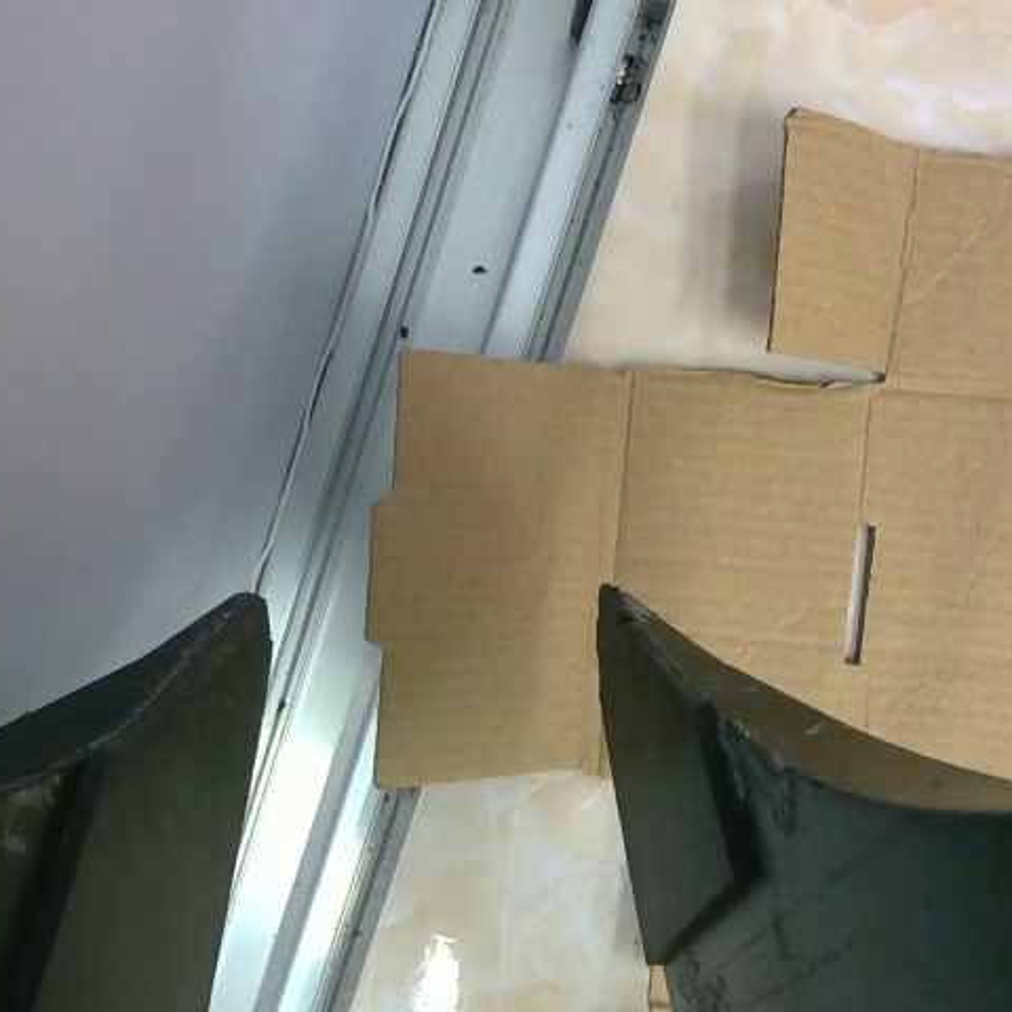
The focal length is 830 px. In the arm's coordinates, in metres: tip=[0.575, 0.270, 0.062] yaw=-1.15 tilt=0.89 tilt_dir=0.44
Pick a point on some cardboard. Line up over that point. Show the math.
Cardboard: pixel (715, 494)
Spot straight below the gripper: (431, 607)
Offset right in the image ~ 0.059 m
Offset up in the image ~ 0.023 m
Image right, in the arm's axes = (cos(yaw), sin(yaw)) = (cos(-1.15), sin(-1.15)) = (0.408, -0.913)
Image up, in the arm's axes = (-sin(yaw), cos(yaw)) = (0.913, 0.408)
Move = offset right * image right + offset up * image up = 0.059 * (0.408, -0.913) + 0.023 * (0.913, 0.408) = (0.045, -0.044) m
New position = tip + move = (0.575, 0.270) + (0.045, -0.044) = (0.620, 0.226) m
Distance to move = sqrt(0.045**2 + (-0.044)**2) = 0.063 m
Lined up to begin with (within 0.02 m)? 0.063 >= 0.02, so no
